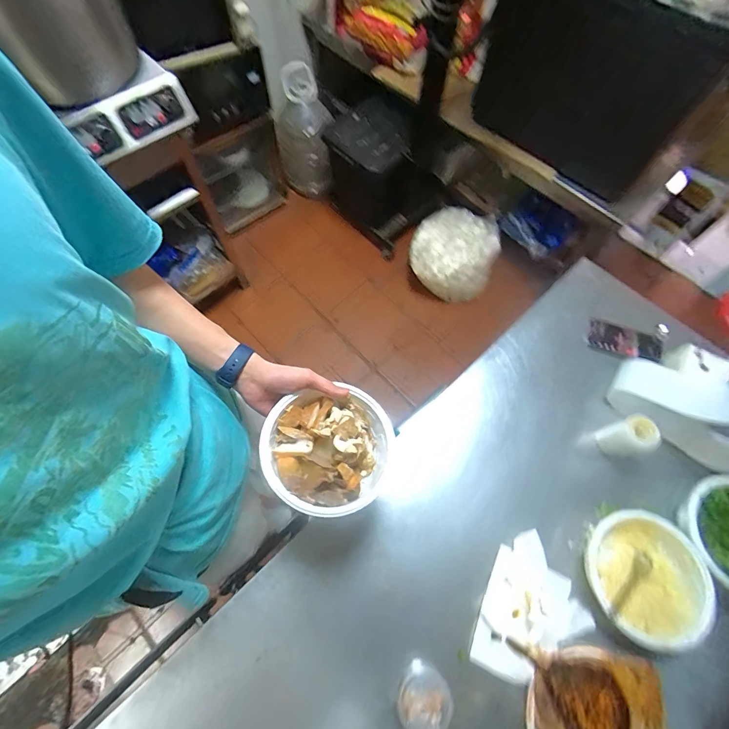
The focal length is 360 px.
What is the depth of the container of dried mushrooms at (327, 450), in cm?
47.5
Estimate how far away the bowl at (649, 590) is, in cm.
54.2
